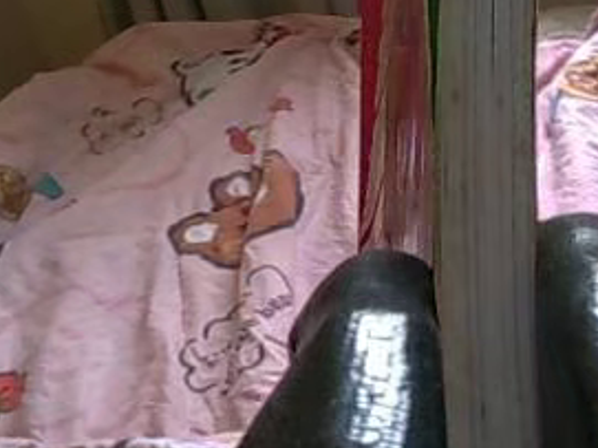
Query: Range to the point at 442,235 (inches)? Leave out the unit.
Result: 2.9
Query: How far back is the point at 82,230 relative to the glossy-covered paper book at 486,98, as seen by the camera (inches)? Leave out the unit.
Result: 35.3
Query: Find the depth of the point at 537,283. Measure in inches. Leave out the unit.
Result: 3.0
Query: what depth is the point at 27,107 at
Measure in inches. Leave out the unit.
Result: 47.7
